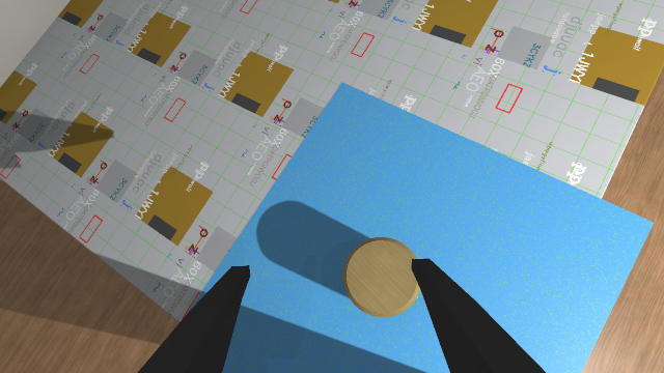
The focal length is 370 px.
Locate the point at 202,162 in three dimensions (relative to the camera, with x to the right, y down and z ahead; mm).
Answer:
(-194, -37, 557)

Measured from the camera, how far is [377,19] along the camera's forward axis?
56.8cm

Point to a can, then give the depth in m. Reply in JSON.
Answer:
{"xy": [381, 277], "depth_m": 0.346}

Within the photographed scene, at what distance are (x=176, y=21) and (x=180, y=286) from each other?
0.459 meters

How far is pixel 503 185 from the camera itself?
45.4 centimetres

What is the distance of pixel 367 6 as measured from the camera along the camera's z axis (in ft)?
1.899

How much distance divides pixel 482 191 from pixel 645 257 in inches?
30.74

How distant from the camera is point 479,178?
463mm

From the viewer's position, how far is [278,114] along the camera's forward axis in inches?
21.82

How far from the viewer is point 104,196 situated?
0.577m

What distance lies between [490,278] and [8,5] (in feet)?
2.946

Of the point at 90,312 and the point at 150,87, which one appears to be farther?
the point at 90,312

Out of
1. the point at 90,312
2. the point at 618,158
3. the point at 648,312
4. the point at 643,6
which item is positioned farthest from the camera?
the point at 90,312

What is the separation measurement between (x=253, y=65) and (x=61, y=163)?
358 mm

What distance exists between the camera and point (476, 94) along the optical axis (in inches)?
19.58

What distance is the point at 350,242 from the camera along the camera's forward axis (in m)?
0.473

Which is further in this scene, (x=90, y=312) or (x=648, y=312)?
(x=90, y=312)

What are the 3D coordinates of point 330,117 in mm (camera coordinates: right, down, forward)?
(-2, -99, 533)
